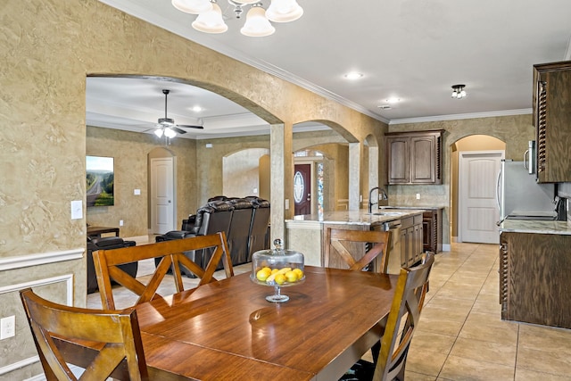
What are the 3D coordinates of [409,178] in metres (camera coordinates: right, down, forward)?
(2.32, -0.22, 7.84)

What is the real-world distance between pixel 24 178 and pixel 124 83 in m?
3.84

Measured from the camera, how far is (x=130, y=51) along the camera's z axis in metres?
2.99

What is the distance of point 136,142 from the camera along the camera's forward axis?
30.7 feet

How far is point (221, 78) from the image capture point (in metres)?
3.89

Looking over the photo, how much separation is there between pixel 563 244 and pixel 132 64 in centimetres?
374

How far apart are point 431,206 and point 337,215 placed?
10.6ft

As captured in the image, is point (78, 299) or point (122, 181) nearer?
point (78, 299)

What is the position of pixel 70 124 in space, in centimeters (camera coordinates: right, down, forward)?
(-134, -41, 262)

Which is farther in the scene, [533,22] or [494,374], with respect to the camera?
[533,22]

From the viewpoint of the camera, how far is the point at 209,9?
222cm

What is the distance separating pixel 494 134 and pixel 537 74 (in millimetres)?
4089

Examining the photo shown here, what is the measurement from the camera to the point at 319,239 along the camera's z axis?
15.8 ft

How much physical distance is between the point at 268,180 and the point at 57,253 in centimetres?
1022

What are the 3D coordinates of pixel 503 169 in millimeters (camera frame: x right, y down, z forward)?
(3221, -316, 6176)

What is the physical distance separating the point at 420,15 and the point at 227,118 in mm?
6085

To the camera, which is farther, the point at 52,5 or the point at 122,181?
the point at 122,181

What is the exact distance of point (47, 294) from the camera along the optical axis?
248 centimetres

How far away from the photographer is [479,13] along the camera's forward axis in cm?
323

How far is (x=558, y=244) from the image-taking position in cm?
355

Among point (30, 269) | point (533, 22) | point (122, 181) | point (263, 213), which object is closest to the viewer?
point (30, 269)

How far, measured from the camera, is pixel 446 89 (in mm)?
5680

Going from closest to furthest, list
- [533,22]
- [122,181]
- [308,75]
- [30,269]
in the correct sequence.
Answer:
[30,269] < [533,22] < [308,75] < [122,181]
